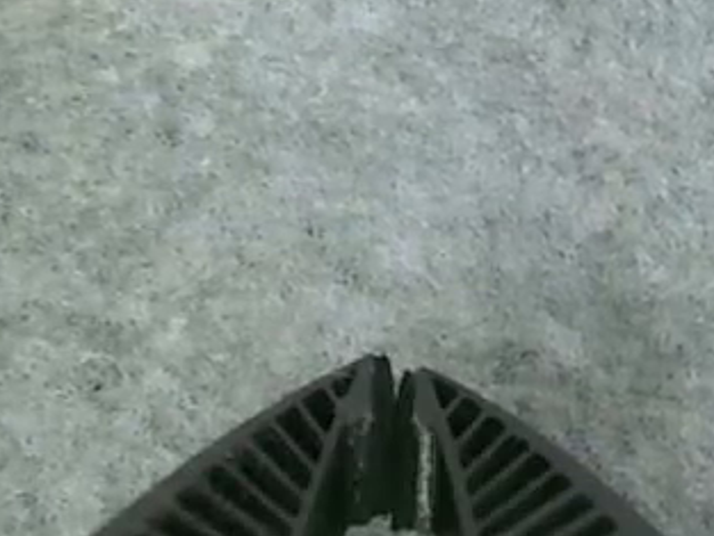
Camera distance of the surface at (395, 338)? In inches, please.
7.9
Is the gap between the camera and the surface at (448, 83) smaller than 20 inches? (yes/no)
Yes
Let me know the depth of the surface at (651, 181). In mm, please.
225
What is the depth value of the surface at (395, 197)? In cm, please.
21.0
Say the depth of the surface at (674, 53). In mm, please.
239
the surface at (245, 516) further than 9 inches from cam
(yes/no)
No
